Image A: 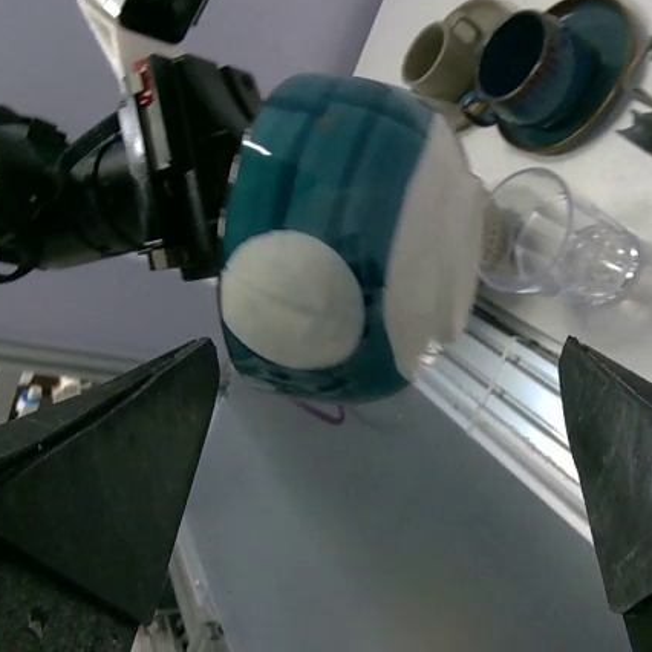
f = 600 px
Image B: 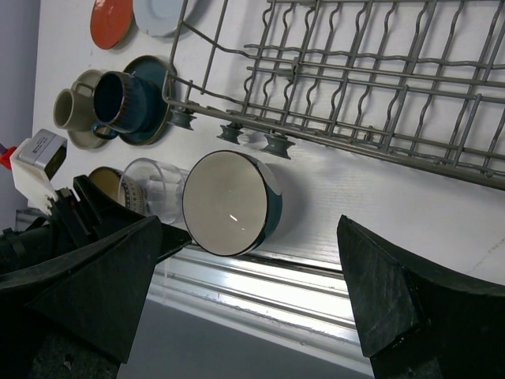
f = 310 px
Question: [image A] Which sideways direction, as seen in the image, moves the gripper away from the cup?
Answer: left

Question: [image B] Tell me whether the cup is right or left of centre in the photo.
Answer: left

